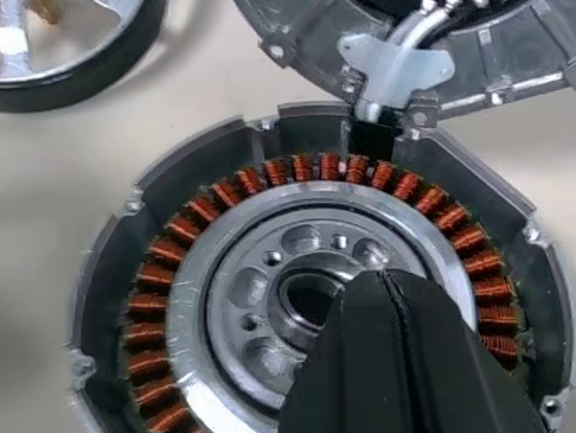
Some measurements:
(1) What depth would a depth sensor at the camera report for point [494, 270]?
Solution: 10.8 centimetres.
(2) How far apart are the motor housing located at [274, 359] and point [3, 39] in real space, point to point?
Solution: 11.8 centimetres.
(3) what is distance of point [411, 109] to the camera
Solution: 11.7 centimetres.
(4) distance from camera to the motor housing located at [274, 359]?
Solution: 10.2 centimetres.
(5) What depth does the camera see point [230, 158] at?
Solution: 12.5 centimetres.
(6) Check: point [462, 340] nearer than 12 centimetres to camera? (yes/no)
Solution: Yes.
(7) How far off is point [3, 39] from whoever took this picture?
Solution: 15.4 centimetres.
